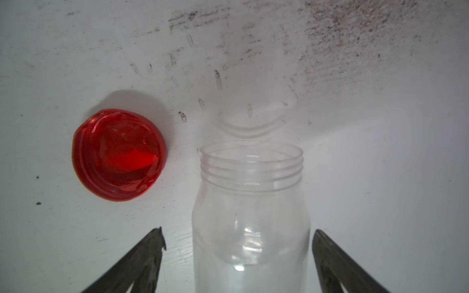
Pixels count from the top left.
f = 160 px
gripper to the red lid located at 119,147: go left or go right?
Left.
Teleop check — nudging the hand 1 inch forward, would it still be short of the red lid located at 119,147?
Yep.
